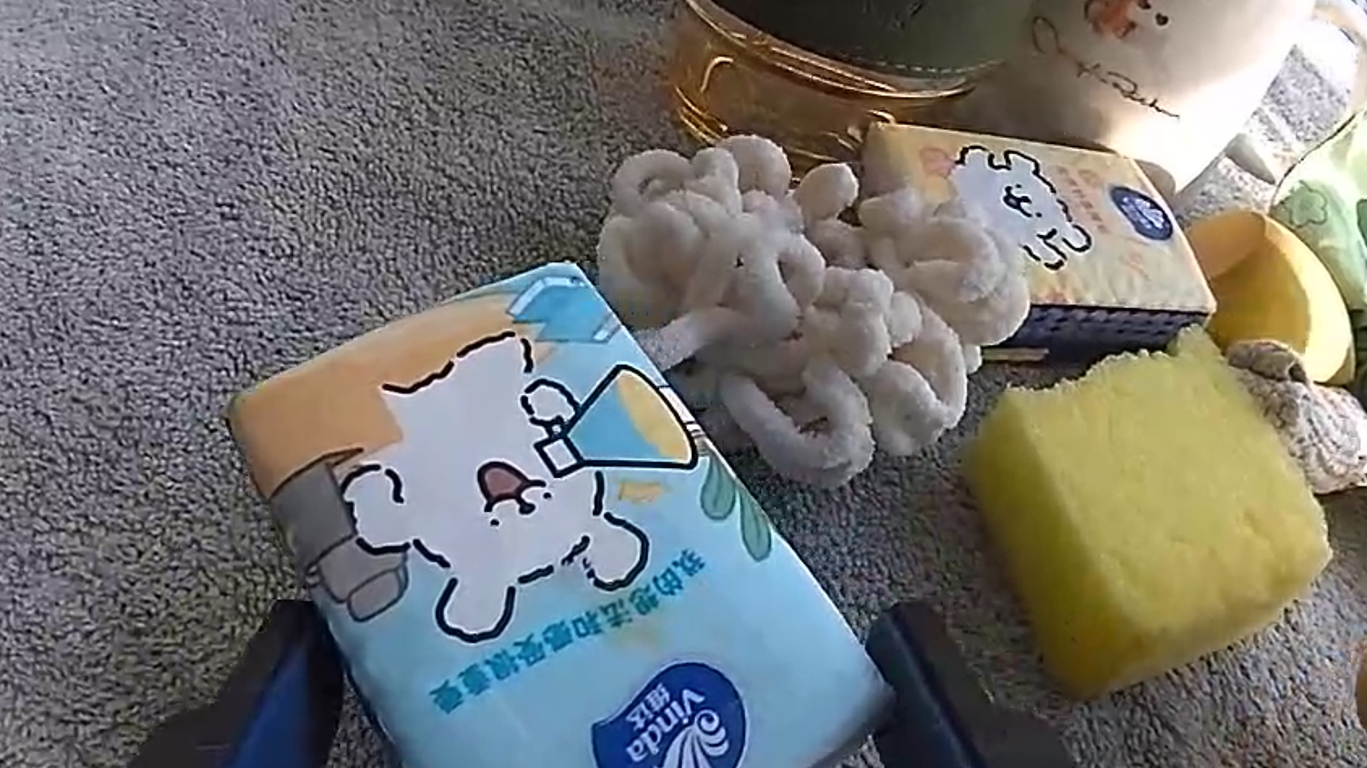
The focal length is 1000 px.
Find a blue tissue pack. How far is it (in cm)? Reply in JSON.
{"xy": [559, 579], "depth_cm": 10.6}
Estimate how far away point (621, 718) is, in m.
0.098
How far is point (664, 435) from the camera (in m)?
0.119
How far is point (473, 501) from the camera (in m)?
0.111
